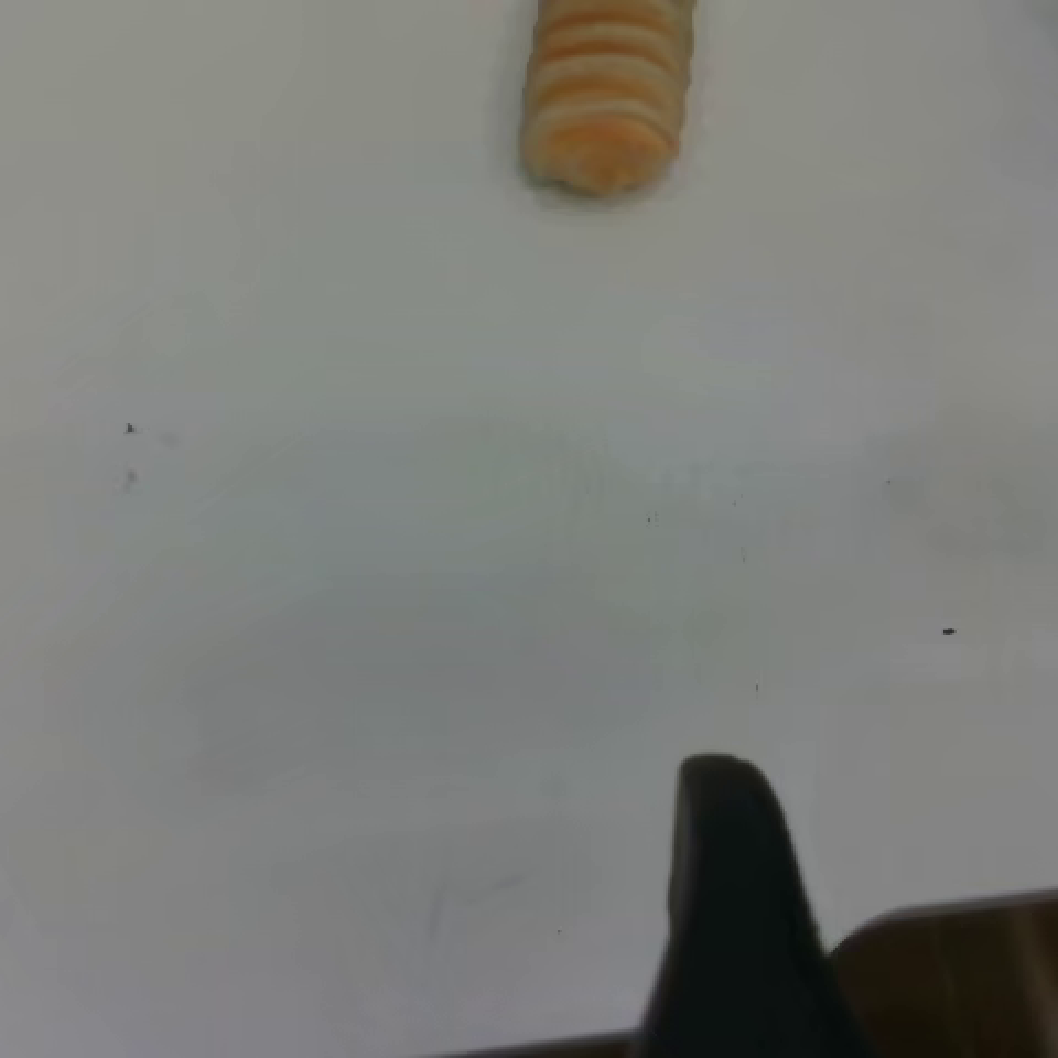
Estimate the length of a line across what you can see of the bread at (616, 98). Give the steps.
Physical size ≈ 6.3 cm
Edge pixels: (525, 98), (684, 98)
Size in pixels = 684 - 525 = 159 px
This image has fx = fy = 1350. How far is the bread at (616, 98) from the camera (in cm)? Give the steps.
Depth = focal length * physical size / size in pixels = 1350 * 6.3 / 159 = 53.5 cm
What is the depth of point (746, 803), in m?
0.116
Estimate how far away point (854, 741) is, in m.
0.448
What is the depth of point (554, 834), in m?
0.435
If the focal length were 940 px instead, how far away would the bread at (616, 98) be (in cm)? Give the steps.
Depth = focal length * physical size / size in pixels = 940 * 6.3 / 159 = 37.2 cm
